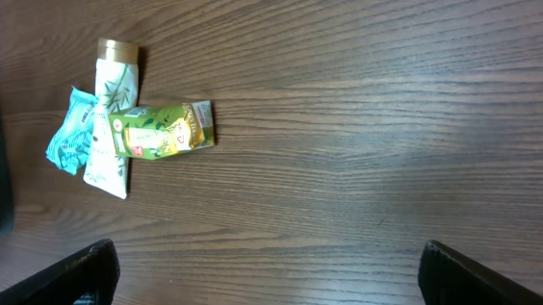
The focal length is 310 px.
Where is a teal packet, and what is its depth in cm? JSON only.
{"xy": [67, 152], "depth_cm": 45.0}
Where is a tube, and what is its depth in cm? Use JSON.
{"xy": [106, 173], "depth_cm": 43.4}
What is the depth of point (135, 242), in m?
0.442
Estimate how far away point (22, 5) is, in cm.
54.2
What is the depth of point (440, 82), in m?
0.278
